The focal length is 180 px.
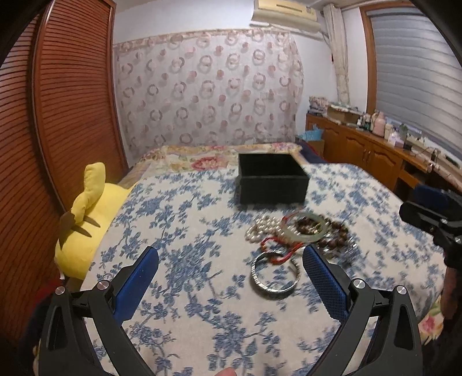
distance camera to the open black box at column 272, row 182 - 0.31 m
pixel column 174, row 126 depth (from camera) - 1.98 m
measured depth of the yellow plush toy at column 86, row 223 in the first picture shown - 0.41 m
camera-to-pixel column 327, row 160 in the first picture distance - 1.84 m
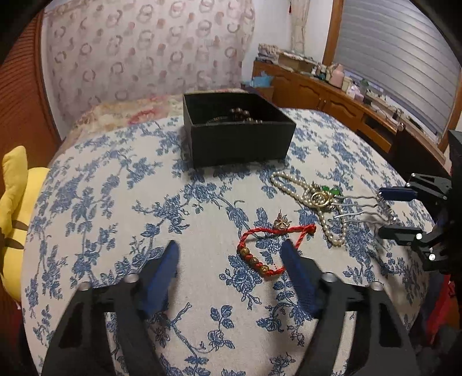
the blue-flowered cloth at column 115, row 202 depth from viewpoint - 0.16 m
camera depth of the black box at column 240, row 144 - 0.20 m
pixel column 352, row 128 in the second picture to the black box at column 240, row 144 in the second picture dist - 1.37 m
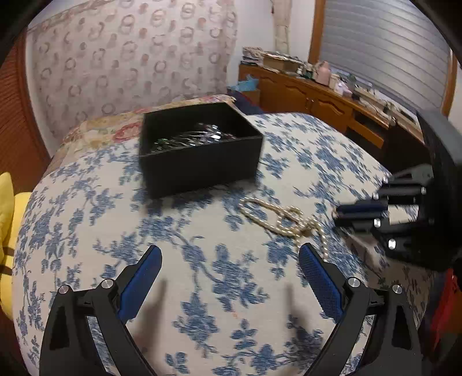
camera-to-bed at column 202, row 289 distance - 0.12 m
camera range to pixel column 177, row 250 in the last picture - 0.15 m
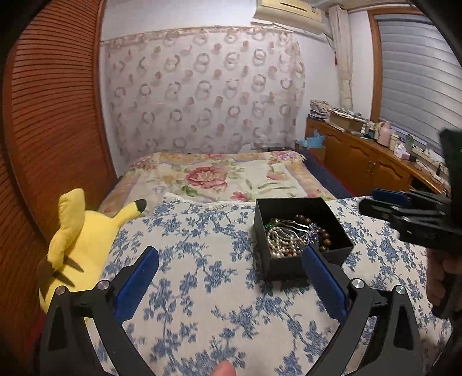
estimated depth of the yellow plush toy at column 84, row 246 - 0.36 m
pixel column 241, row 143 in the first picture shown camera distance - 2.23 m
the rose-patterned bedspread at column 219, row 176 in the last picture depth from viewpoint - 1.11 m
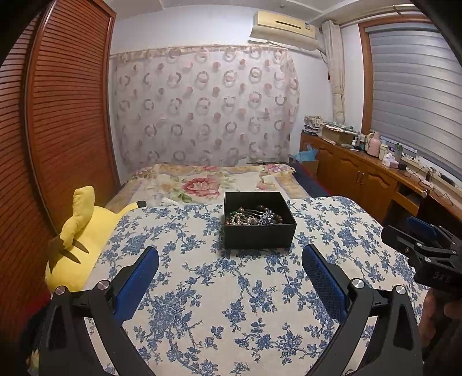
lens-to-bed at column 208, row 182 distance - 1.28 m
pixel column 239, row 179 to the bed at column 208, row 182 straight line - 0.23 m
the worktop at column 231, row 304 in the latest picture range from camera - 0.22 m
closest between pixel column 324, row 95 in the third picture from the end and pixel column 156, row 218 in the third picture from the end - Pixel column 156, row 218 in the third picture from the end
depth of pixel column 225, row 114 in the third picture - 0.26 m
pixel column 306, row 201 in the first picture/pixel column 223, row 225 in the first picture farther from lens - Pixel column 306, row 201 in the first picture
